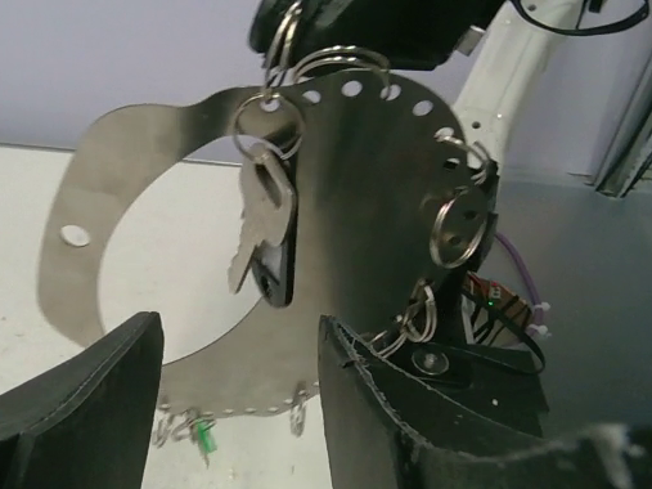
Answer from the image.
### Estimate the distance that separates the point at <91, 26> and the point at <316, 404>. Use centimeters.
They're about 56.8 cm apart.

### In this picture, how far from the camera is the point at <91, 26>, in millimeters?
Looks like 697 mm.

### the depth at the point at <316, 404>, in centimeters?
44.0 cm, roughly.

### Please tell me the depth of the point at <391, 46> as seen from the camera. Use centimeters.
Close to 16.3 cm.

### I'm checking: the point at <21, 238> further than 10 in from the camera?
Yes.

